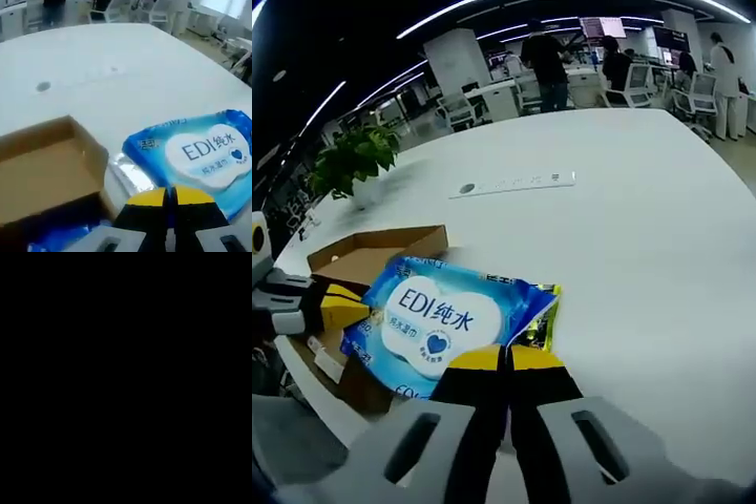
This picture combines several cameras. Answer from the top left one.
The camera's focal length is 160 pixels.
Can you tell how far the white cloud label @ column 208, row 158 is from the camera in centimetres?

14.3 cm

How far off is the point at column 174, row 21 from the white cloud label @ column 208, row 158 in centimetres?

368.1 cm

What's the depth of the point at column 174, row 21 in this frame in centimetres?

290.0 cm

